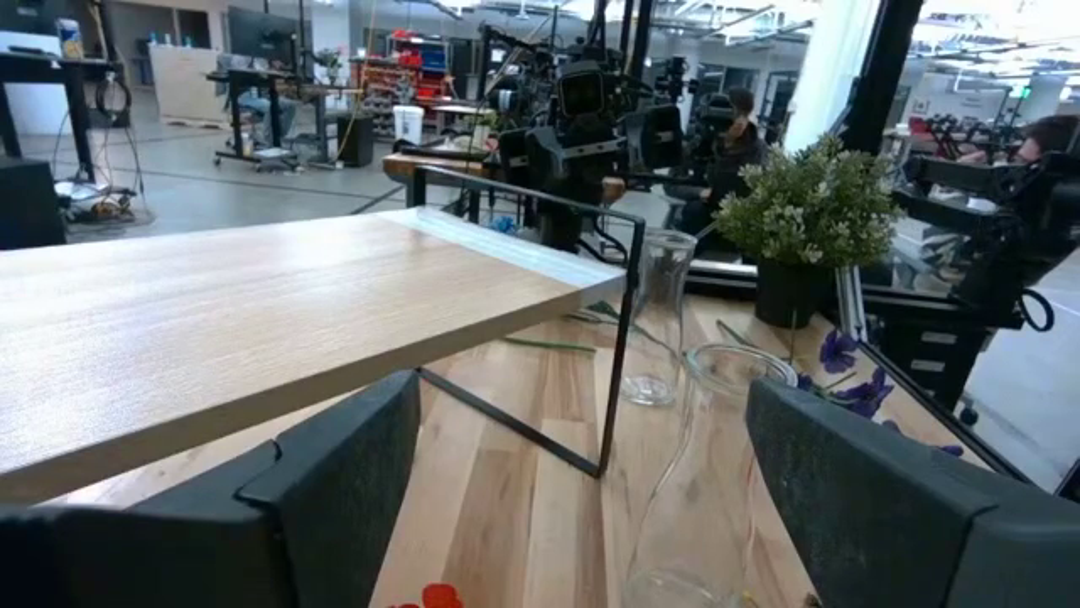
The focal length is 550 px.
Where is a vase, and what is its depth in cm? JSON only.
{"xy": [793, 284], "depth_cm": 64.8}
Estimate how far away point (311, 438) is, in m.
0.075
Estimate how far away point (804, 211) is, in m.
0.583
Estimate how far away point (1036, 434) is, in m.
2.302
